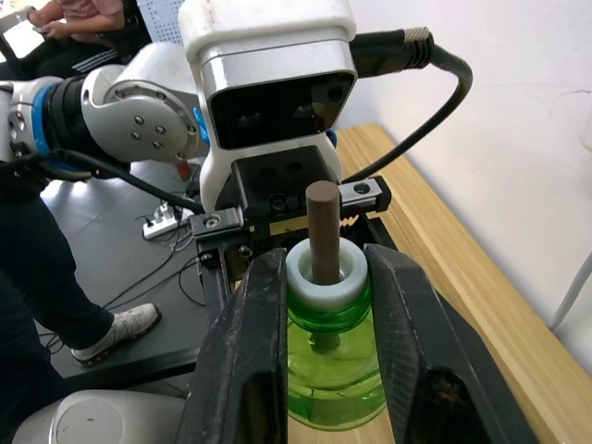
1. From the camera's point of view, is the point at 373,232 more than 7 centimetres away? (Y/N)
Y
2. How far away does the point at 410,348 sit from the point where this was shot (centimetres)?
Along the camera's viewing axis, the point at 410,348 is 6.4 centimetres out.
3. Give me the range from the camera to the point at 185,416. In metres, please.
The point at 185,416 is at a depth of 0.056 metres.
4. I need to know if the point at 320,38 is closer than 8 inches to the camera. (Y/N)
Y
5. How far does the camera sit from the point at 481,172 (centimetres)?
Along the camera's viewing axis, the point at 481,172 is 39.0 centimetres out.
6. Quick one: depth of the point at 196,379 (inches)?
From the lens, the point at 196,379 is about 2.4 inches away.
